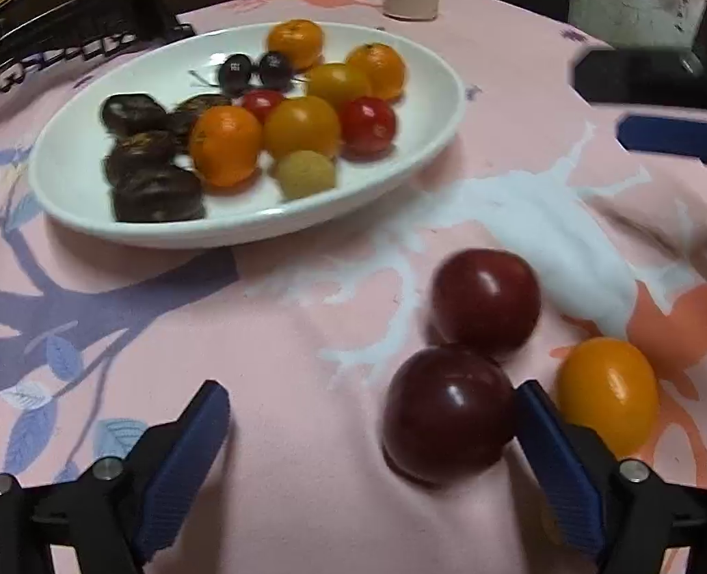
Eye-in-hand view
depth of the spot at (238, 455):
12cm
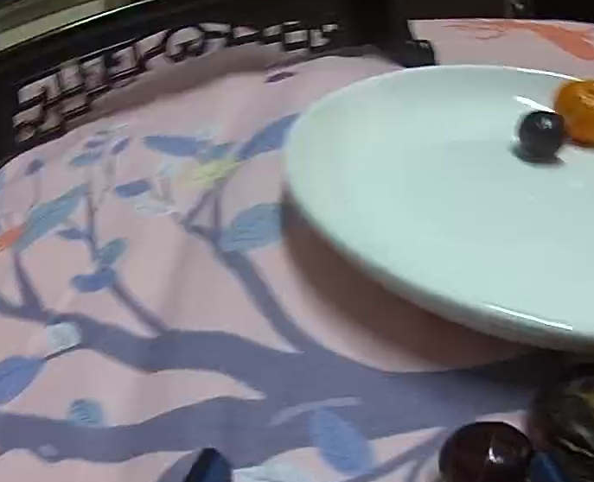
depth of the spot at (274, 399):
17cm
